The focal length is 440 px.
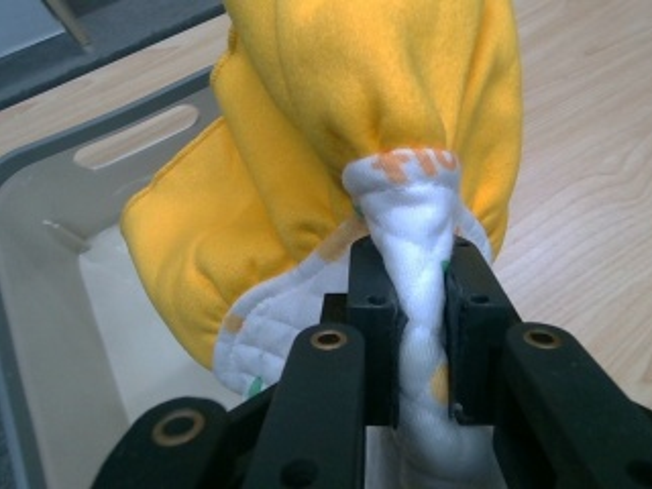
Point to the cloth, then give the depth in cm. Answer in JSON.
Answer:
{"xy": [371, 131], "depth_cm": 8.3}

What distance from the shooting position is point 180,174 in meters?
0.174

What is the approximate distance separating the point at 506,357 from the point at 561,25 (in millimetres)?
439

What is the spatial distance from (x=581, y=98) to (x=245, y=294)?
355 millimetres

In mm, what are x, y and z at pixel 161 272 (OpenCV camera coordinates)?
(-60, 10, 169)

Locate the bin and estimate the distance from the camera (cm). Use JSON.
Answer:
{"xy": [3, 284], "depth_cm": 25.4}

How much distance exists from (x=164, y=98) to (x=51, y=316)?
0.149 meters

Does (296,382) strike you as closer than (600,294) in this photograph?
Yes

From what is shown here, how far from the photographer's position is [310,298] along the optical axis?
0.117 meters

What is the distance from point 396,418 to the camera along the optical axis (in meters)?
0.082

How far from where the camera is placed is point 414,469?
0.081 m

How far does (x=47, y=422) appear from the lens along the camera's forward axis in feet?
0.741

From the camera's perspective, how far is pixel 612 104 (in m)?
0.351

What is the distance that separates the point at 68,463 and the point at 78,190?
17.3 cm

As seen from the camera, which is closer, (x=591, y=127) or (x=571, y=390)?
(x=571, y=390)

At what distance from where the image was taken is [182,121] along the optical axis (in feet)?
1.241

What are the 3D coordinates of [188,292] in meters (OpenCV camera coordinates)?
(-0.045, 0.016, 0.151)

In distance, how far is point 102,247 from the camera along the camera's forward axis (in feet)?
1.122

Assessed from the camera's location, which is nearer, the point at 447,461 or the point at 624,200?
the point at 447,461
